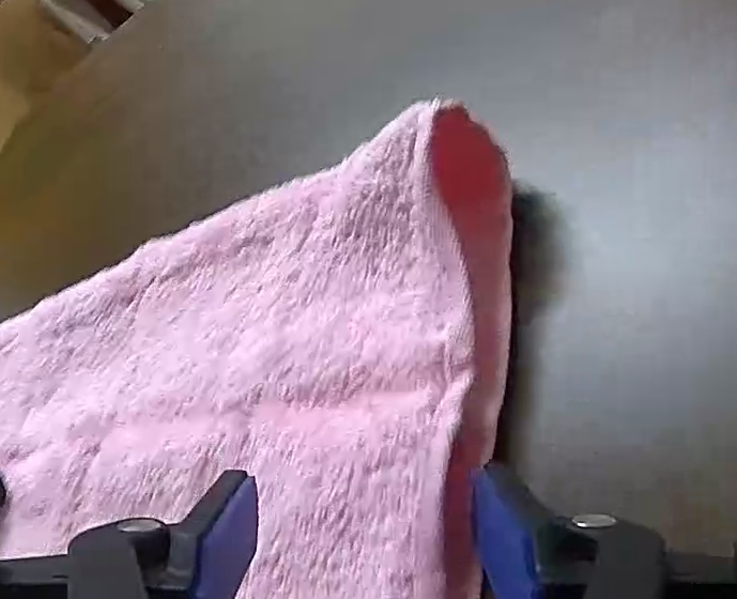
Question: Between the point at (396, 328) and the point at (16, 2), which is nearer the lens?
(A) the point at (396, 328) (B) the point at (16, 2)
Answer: (A)

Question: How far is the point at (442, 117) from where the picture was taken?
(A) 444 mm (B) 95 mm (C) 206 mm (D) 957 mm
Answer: (C)

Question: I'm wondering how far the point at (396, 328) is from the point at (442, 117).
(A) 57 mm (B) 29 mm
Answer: (A)

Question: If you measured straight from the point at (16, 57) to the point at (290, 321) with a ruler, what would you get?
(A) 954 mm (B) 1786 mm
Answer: (B)

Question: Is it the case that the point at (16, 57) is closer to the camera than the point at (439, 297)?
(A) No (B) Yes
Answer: (A)

